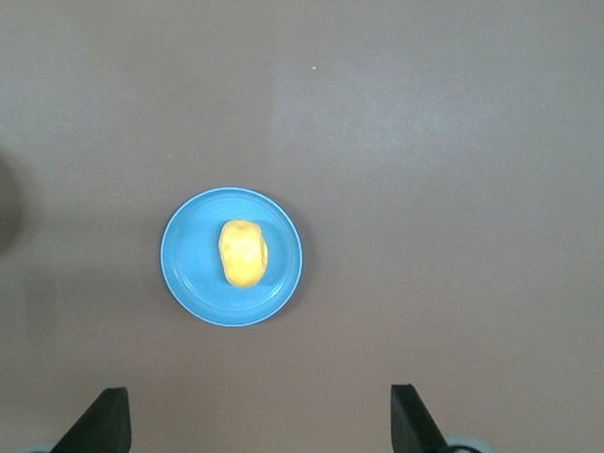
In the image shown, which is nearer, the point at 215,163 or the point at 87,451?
the point at 87,451

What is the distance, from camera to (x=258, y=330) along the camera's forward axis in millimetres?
656

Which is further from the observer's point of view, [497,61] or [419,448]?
[497,61]

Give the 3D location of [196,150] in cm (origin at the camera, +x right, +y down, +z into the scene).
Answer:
(-14.7, -10.6, 61.7)

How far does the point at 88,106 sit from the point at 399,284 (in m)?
0.504

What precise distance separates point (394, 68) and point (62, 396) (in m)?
0.692

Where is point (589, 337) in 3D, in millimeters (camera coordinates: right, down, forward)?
(419, 162, 652)

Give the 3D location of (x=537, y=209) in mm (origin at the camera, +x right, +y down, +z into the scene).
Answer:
(329, -23, 625)

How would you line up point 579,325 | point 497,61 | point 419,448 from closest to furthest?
point 419,448 < point 497,61 < point 579,325

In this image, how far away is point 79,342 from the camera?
2.170ft

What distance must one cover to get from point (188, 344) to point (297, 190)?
28.3cm

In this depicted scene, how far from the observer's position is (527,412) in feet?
2.200

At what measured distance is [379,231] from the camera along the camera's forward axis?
24.86 inches

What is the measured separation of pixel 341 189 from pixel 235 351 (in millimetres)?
287

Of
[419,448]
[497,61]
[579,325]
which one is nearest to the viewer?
[419,448]

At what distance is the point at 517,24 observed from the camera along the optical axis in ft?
1.934

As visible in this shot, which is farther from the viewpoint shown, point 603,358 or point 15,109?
point 603,358

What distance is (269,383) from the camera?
66.8 centimetres

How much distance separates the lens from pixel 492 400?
0.668 metres

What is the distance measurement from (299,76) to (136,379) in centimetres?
50.9

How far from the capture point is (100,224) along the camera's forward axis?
634 millimetres

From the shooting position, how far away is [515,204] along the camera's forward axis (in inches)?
24.58

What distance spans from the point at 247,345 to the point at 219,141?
11.80 inches
